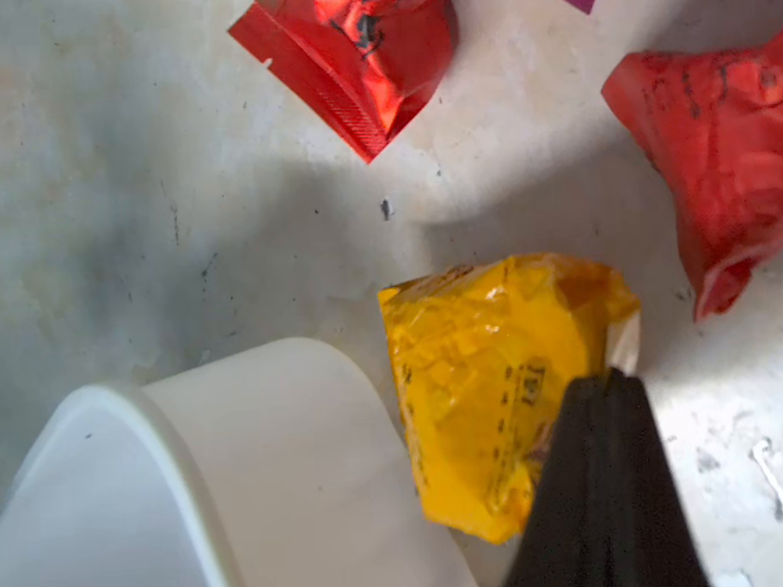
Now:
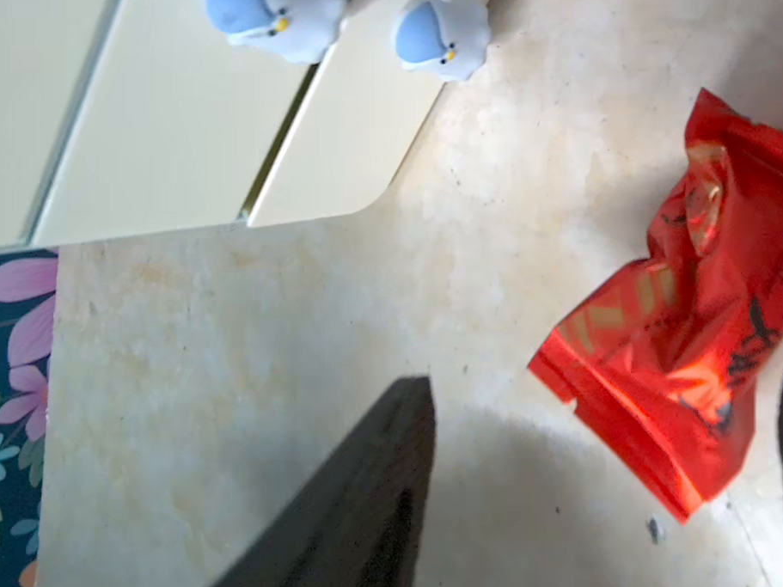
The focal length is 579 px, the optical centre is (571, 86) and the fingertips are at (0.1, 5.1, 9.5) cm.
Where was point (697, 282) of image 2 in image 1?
out of view
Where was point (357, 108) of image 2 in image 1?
out of view
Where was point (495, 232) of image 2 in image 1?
out of view
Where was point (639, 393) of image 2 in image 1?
[310, 33]
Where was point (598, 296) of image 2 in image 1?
out of view
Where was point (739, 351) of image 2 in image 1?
out of view
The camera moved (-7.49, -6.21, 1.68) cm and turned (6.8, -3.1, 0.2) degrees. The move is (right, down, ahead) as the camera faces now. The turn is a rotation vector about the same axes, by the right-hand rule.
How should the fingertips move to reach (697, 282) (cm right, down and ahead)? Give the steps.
In image 1: out of view, so can't triangulate
Depth by eye ≈ 14.1 cm
Right of the camera ≈ 3.1 cm
Down from the camera ≈ 4.5 cm
Offset = (right, down, depth) - fingertips = (3.1, 4.5, 14.1) - (0.1, 5.1, 9.5) = (3.0, -0.6, 4.6) cm
If I closed now, would that point be between the fingertips? no
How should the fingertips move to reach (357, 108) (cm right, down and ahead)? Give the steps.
In image 1: out of view, so can't triangulate
Depth by eye ≈ 18.9 cm
Right of the camera = (x - centre x) * depth / focal length = (357 - 571) * 18.9 / 579 = -7.0 cm
Down from the camera = (y - centre y) * depth / focal length = (108 - 86) * 18.9 / 579 = 0.7 cm
Offset = (right, down, depth) - fingertips = (-7.0, 0.7, 18.9) - (0.1, 5.1, 9.5) = (-7.1, -4.4, 9.4) cm
If I closed now, would that point be between the fingertips? no
